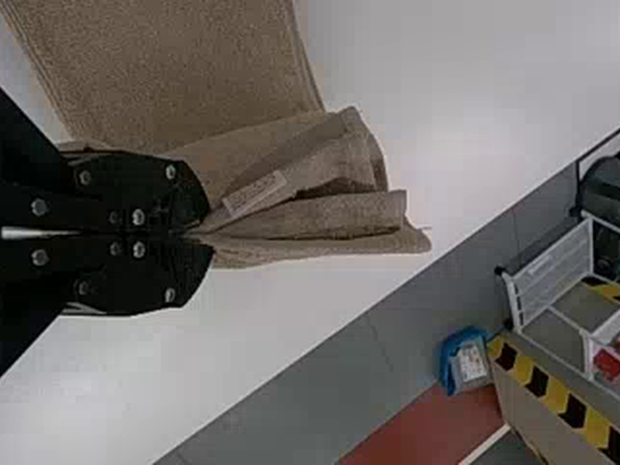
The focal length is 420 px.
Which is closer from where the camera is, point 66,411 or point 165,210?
point 165,210

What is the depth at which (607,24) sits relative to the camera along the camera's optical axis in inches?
18.34

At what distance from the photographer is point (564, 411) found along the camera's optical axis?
5.558 ft

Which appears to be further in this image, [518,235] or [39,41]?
[518,235]

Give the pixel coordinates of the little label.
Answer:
[254,194]

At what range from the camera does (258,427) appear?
1642 millimetres

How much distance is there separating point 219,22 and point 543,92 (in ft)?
1.234

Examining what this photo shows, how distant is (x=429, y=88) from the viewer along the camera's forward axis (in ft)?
1.330

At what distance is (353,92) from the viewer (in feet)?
1.234

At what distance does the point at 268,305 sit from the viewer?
431mm

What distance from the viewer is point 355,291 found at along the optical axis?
471 mm

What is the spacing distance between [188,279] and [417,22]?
31.8 centimetres

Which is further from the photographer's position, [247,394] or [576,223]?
[576,223]

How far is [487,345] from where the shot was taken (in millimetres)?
2079

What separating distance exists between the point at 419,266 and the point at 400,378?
1.557m

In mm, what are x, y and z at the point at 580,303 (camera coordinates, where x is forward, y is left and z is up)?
(2014, -1382, -363)

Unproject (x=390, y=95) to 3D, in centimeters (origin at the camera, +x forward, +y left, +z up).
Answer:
(39.2, -7.7, 13.0)

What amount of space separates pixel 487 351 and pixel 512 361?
0.133m
